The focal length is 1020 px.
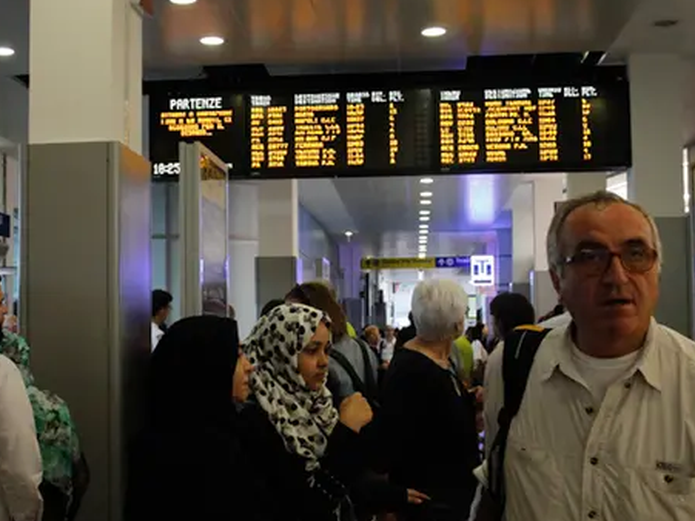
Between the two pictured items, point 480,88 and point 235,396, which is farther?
point 480,88

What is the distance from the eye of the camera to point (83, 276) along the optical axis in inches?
167

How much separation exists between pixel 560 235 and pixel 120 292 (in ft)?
8.07

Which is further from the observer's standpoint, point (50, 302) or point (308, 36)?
point (308, 36)

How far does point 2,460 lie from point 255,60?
5467 mm

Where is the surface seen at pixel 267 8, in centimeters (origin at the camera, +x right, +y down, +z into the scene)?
(-52, -164, 659)

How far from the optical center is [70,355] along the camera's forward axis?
4.22 metres

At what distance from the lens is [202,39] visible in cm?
733

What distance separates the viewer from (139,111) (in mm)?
4940

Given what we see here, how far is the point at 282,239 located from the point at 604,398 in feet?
33.4

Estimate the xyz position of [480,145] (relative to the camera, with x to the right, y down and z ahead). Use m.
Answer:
(0.96, -0.84, 7.63)

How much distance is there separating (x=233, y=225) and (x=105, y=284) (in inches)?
397

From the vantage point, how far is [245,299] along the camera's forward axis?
13.7 metres

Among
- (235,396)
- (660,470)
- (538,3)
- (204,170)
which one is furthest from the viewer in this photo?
(538,3)

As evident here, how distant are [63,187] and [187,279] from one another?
3.00 ft

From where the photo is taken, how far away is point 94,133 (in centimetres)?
437

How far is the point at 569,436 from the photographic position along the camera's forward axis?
2.10m

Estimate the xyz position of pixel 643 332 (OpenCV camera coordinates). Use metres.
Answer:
(0.59, 0.14, 2.13)

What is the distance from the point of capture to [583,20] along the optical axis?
7.13 m

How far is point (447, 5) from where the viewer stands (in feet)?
22.0

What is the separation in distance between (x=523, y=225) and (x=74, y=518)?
1717 centimetres

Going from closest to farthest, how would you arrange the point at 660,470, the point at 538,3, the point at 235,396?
1. the point at 660,470
2. the point at 235,396
3. the point at 538,3

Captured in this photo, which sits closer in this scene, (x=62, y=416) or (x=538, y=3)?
(x=62, y=416)
